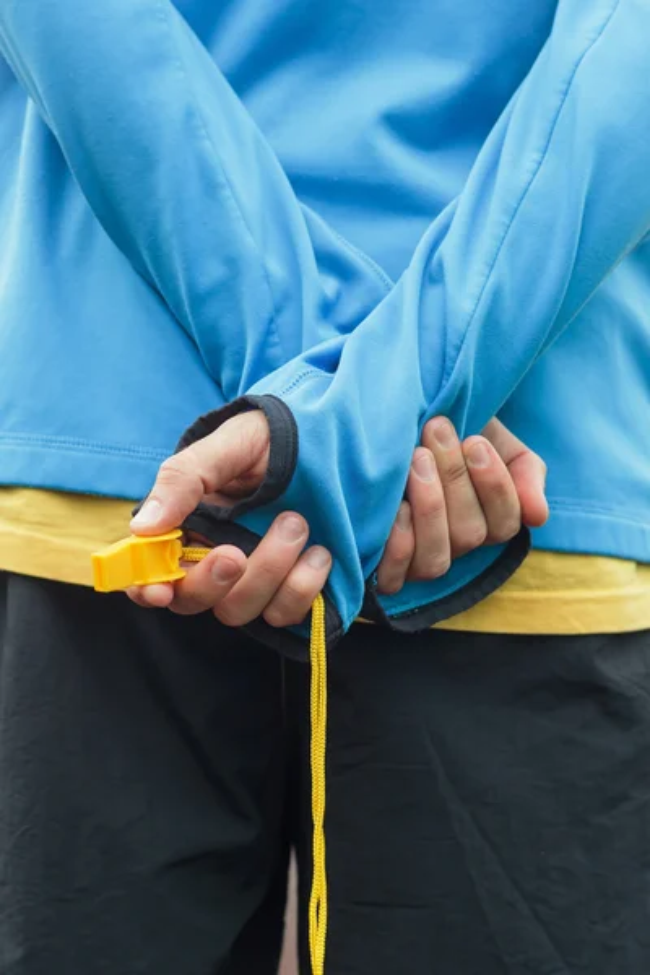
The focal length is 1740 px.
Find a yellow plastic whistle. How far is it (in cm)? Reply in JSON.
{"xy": [138, 563], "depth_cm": 78.9}
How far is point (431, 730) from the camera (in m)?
0.96
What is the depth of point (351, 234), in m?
0.95
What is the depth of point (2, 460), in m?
0.94
